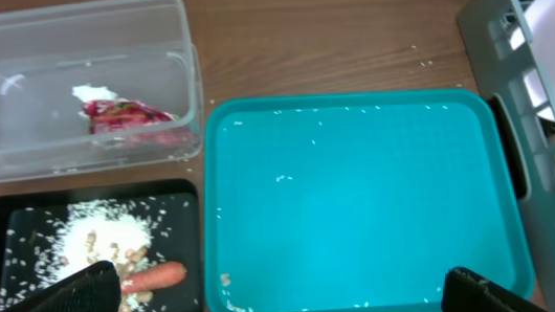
**Question:** Distance of the point at (458,17) from the lens? Reply in plain English.
**Answer:** I'd estimate 54.7 cm.

**Question:** Distance from the point at (551,201) to the point at (458,17)? Reply in plain English.
**Answer:** My estimate is 31.9 cm.

**Question:** Which of these is closer to the viewer: the point at (551,201) or the point at (309,51)? Reply in plain English.
**Answer:** The point at (551,201), it seems.

**Question:** Report the depth value at the point at (287,237). Reply in plain English.
**Answer:** Its depth is about 44.4 cm.

**Question:** The point at (118,115) and the point at (248,272): distance? Reply in plain English.
**Answer:** Around 25.6 cm.

**Question:** How far is the point at (307,269) from where the picture was taken? Reply in plain English.
**Answer:** I'd estimate 43.2 cm.

**Question:** How much is the distance from the point at (307,269) to the point at (309,51)? Reply in plain English.
**Answer:** Best guess: 32.4 cm.

**Question:** For this image, determine the depth of the point at (118,115). Reply in plain English.
**Answer:** 42.7 cm from the camera.

